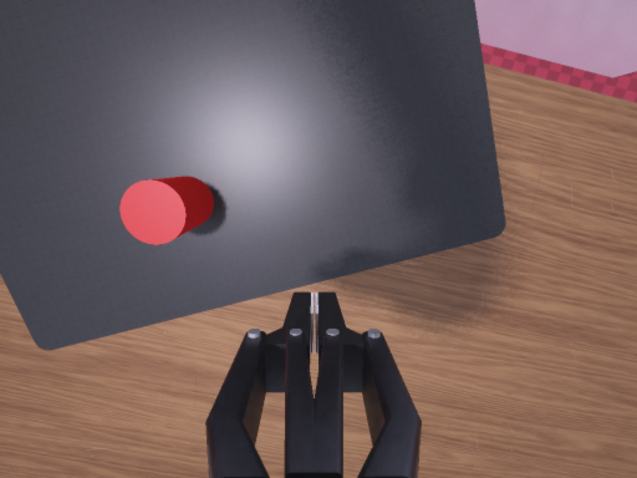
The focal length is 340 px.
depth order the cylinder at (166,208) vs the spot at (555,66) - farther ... The spot at (555,66).
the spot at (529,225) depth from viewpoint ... 34.4 centimetres.
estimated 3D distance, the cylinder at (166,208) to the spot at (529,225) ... 34.1 centimetres.
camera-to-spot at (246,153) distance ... 32.4 centimetres.
